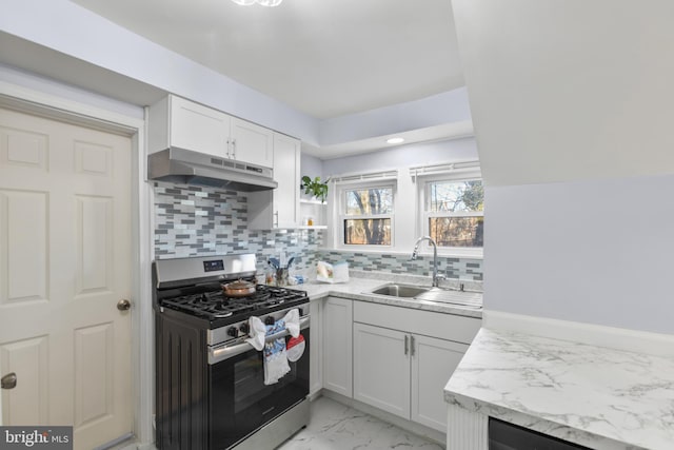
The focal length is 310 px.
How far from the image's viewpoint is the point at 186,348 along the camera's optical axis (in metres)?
1.66

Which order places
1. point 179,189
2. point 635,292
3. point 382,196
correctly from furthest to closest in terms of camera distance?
point 382,196 > point 179,189 > point 635,292

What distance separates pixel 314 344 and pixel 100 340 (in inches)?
54.5

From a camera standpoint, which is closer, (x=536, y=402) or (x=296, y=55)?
(x=536, y=402)

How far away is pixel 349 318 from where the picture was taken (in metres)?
2.34

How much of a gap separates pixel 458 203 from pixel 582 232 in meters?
1.40

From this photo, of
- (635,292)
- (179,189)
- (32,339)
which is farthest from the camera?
(179,189)

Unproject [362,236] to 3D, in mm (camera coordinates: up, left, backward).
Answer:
(-120, -268, -3191)

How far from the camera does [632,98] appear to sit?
2.83 feet

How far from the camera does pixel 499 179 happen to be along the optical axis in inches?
54.0

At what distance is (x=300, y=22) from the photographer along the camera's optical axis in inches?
61.4

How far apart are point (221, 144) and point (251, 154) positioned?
0.81 ft

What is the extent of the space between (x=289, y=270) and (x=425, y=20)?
2.11m

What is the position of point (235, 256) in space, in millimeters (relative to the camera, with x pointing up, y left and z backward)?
(-244, 785, -2375)

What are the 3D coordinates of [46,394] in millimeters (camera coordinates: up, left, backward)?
(-909, 1555, -1647)

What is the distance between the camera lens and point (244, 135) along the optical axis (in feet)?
7.34

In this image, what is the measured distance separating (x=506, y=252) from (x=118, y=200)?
2230 millimetres

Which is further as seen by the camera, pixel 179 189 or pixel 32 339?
pixel 179 189

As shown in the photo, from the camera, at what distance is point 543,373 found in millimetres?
995

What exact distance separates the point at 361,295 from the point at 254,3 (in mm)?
1857

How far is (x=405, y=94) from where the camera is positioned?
2.33 metres

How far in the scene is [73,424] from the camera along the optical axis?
174cm

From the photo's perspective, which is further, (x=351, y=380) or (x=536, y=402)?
(x=351, y=380)
